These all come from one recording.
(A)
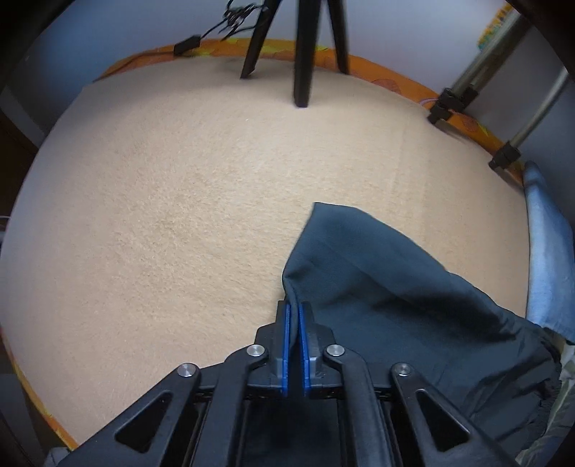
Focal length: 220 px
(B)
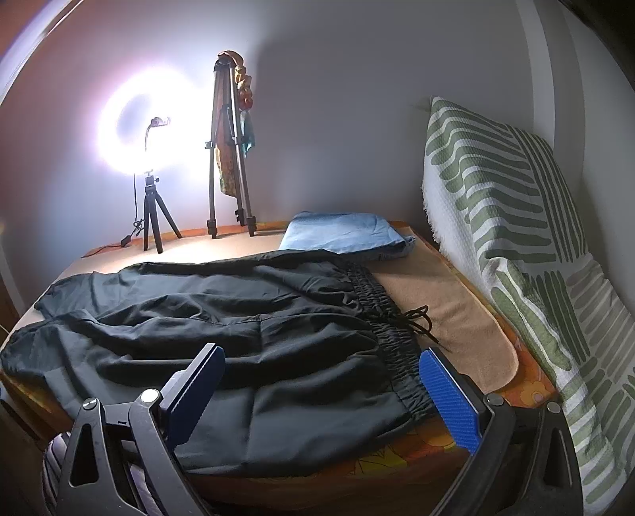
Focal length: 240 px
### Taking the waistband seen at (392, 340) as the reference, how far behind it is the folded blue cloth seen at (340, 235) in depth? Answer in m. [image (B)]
0.248 m

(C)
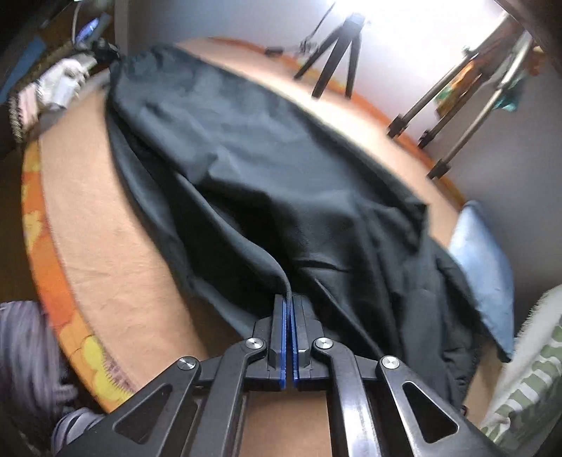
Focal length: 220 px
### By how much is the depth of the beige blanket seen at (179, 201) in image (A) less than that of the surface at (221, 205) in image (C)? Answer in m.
0.033 m

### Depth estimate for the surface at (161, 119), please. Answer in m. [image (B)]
0.475 m

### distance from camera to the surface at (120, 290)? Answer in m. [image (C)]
0.144 m

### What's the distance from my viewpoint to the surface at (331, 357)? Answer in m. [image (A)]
0.073 m

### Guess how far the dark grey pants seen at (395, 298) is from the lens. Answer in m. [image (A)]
0.139 m

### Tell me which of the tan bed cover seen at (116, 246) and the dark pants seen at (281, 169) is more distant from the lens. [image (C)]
the dark pants

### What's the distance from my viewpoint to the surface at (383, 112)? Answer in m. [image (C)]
0.374 m

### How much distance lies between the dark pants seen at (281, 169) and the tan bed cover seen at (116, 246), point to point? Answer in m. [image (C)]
0.184 m

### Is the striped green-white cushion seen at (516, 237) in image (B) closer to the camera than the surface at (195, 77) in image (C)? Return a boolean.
false

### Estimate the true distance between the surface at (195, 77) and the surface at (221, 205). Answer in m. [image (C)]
0.296 m

